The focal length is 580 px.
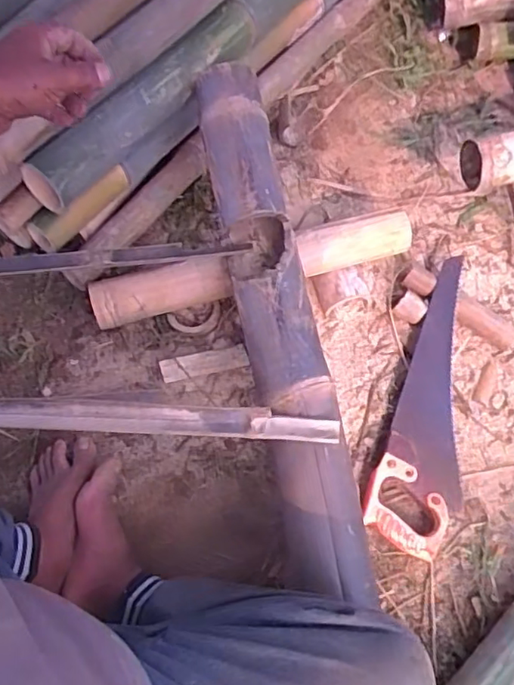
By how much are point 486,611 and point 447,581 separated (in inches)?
2.29

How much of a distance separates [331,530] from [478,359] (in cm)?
41.8

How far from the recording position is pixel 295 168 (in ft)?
3.606

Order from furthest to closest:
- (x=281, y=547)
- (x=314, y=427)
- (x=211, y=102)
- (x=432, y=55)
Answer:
1. (x=432, y=55)
2. (x=211, y=102)
3. (x=281, y=547)
4. (x=314, y=427)

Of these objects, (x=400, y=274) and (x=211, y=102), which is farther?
(x=400, y=274)

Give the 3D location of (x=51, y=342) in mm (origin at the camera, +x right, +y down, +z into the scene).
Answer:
(-322, 0, 891)

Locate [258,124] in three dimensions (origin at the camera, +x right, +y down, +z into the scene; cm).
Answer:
(0.0, -31.7, 87.2)

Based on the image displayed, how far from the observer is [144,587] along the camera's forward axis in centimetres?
69.1

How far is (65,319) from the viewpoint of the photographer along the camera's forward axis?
0.906 metres

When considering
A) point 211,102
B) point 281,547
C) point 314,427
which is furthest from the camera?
point 211,102

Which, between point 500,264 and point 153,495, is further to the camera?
point 500,264

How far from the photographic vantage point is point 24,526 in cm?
68.9

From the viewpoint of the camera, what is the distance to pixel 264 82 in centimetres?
111.0

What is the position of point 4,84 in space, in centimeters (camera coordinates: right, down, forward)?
(-21.0, -21.3, 48.5)

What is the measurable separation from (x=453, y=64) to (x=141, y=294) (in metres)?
0.884

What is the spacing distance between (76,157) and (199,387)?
1.181 feet

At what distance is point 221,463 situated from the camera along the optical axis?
0.826 metres

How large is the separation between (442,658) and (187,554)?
0.356 metres

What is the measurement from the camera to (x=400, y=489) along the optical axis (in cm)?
81.9

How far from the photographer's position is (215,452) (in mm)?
832

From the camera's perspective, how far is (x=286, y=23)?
108.9cm

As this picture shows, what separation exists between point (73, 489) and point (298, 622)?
0.351 meters

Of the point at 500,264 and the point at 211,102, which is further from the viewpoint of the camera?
the point at 500,264
